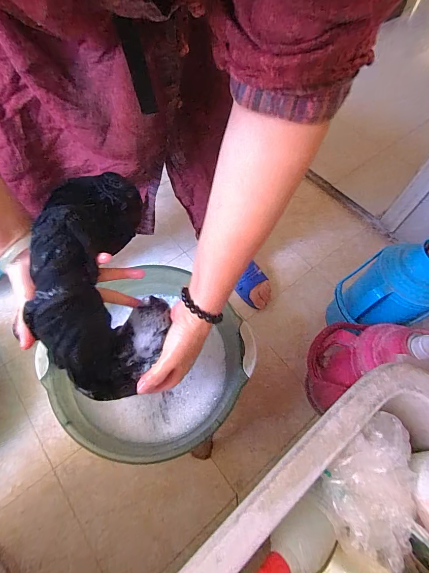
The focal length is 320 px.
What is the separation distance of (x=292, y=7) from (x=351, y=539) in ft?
1.56

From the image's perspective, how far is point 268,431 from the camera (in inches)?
31.93

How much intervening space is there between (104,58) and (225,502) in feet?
2.85

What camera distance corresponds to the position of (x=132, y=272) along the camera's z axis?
38.9cm

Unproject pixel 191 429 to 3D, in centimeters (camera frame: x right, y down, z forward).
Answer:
(-3.8, 22.7, 51.5)

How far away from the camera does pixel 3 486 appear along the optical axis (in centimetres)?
71.0

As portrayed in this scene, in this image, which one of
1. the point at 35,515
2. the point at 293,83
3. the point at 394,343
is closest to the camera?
the point at 293,83

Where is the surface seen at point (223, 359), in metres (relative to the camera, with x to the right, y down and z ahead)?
(0.015, 0.130, 0.575)

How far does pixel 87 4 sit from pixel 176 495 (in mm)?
851

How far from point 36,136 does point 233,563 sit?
0.62 metres

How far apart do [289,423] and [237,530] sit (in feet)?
1.80

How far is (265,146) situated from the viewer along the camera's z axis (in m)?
0.28

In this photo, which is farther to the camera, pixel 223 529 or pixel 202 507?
pixel 202 507

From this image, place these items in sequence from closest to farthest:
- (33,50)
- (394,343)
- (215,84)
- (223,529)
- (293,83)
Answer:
(293,83) → (223,529) → (33,50) → (215,84) → (394,343)

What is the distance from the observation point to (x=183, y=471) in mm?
761

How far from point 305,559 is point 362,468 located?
0.11 metres

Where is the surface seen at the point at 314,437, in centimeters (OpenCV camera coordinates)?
(10.6, 16.1, 35.3)

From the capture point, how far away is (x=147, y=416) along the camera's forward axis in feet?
1.74

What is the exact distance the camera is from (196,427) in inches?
20.25

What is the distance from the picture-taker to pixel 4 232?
1.124ft

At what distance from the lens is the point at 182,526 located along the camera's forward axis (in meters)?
0.70

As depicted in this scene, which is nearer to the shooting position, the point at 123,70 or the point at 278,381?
the point at 123,70
